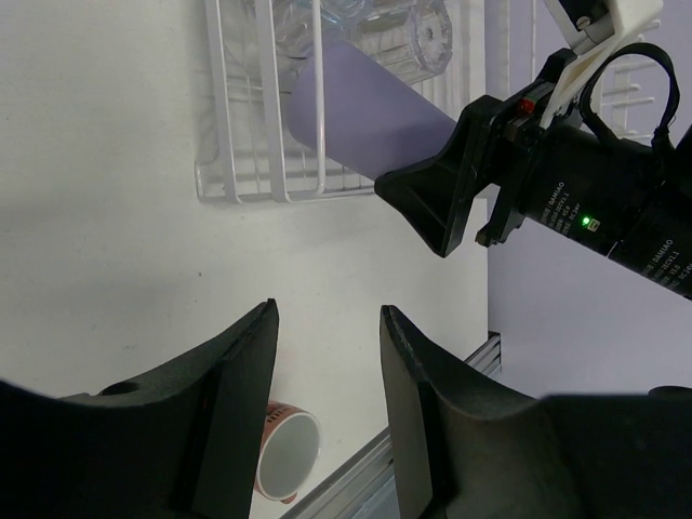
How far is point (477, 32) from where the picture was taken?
2.303ft

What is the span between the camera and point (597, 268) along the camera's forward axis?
2.415 ft

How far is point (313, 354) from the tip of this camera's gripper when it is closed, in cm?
33.0

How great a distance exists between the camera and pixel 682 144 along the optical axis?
0.20 meters

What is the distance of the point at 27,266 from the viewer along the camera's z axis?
0.26m

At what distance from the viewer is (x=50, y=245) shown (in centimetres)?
27.1

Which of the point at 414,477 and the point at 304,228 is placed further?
the point at 304,228

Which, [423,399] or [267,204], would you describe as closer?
[423,399]

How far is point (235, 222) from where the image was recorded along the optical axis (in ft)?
1.24

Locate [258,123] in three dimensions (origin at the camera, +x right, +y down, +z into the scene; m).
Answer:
(-0.078, -0.127, 0.387)

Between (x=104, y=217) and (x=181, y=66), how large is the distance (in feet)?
0.43

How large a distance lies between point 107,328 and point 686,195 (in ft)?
1.18

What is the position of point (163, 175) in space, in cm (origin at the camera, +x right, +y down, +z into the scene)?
(-13.9, -6.7, 32.4)

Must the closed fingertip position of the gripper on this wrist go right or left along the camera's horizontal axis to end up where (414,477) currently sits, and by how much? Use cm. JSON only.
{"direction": "right", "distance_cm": 1.9}

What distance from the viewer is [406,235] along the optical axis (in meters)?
0.59

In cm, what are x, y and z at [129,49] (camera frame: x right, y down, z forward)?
(-15.3, -15.1, 29.7)

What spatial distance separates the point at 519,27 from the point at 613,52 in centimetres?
63.6

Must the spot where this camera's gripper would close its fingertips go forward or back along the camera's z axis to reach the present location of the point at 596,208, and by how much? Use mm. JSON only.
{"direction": "forward", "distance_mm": 71}

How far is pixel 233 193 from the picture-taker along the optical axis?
373mm

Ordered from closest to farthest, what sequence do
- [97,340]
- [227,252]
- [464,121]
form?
[464,121], [97,340], [227,252]

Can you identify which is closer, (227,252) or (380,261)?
(227,252)

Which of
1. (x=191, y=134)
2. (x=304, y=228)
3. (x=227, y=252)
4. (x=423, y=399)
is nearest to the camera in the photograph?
(x=423, y=399)

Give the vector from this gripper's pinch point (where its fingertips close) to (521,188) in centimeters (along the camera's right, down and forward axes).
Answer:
(10.4, -5.8, 8.4)

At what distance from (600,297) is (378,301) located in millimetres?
451

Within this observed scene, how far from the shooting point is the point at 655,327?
2.294 feet

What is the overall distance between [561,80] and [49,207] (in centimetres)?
30.9

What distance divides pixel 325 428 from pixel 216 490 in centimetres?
43.9
